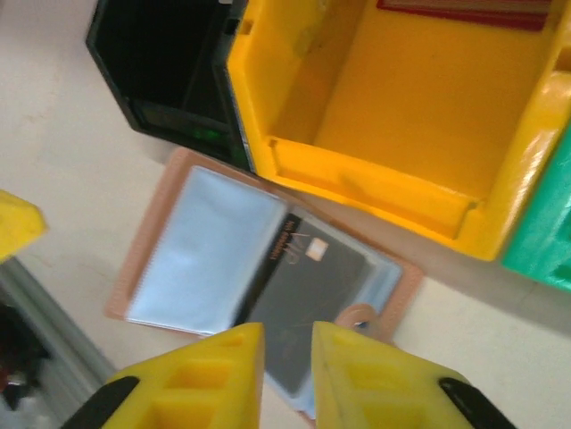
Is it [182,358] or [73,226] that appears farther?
[73,226]

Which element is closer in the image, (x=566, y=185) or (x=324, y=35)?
(x=566, y=185)

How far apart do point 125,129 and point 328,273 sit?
229mm

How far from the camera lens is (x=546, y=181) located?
102 millimetres

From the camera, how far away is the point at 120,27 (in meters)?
0.218

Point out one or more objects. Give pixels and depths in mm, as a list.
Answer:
- dark card (312,296): 192 mm

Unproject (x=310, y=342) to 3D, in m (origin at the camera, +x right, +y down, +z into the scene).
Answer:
(0.014, 0.069, 0.189)

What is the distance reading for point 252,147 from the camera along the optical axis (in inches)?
6.94

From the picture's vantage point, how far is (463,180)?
168 millimetres

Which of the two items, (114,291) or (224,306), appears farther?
(224,306)

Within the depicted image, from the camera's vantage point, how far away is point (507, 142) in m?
0.160

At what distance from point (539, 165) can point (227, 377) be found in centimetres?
10.2

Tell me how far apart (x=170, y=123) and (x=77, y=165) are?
0.170 meters

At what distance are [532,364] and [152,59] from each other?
27.7 cm

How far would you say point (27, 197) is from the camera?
0.381m

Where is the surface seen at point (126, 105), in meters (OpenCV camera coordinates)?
(-0.105, -0.073, 0.232)

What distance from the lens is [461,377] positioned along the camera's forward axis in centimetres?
6.5

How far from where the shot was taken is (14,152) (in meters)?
0.407
